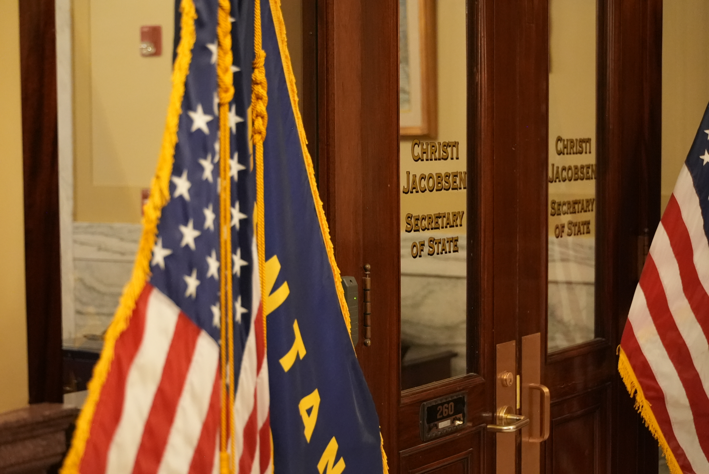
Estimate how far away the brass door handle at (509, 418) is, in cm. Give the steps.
Edge pixels: (487, 425), (527, 424)
Physical span ≈ 9.8 cm
Span in the image = √((527 - 487)² + (425 - 424)²) = 40 px
Focal length ≈ 1590 px
Distance = focal length · physical span / span in the image = 1590 · 9.8 / 40 = 389.6 cm
